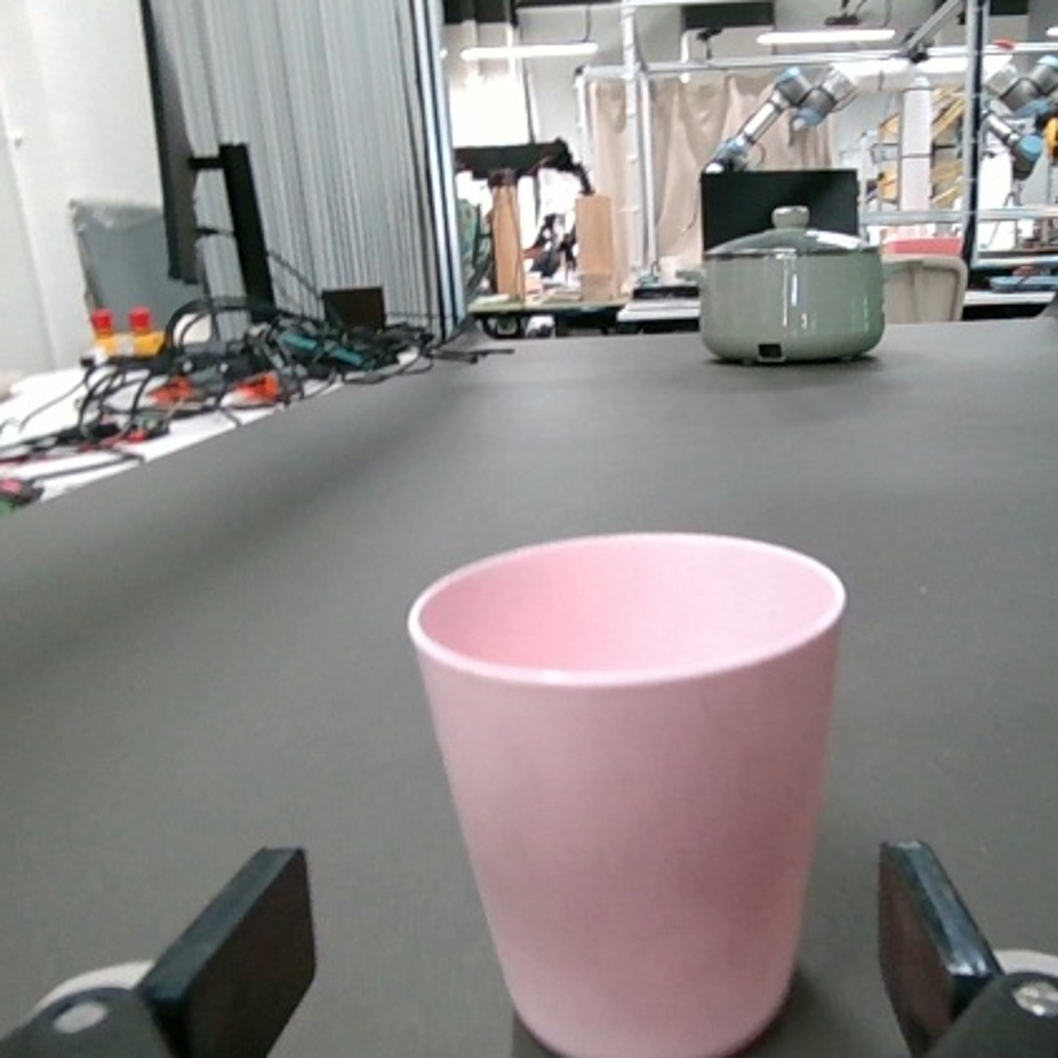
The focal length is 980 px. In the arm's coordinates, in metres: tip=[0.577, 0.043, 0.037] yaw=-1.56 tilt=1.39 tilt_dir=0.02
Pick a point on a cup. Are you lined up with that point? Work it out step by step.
Cup: pixel (632, 790)
Where the gripper would land, going straight down: (613, 1023)
Error right in the image ≈ 0.007 m
Error up in the image ≈ -0.015 m, after correcting for the viewing angle (in raw pixels, the point is above the landing spot)
Image right, in the arm's axes = (cos(yaw), sin(yaw)) = (cos(-1.56), sin(-1.56)) = (0.011, -1.000)
Image up, in the arm's axes = (-sin(yaw), cos(yaw)) = (1.000, 0.011)
Move = error right × image right + error up × image up = 0.007 × (0.011, -1.000) + (-0.015) × (1.000, 0.011) = (-0.015, -0.007) m
Target = tip + move = (0.577, 0.043) + (-0.015, -0.007) = (0.562, 0.036) m
Distance to move = √((-0.015)² + (-0.007)²) = 0.017 m
Lined up (within 0.02 m)? 0.017 < 0.02, so yes
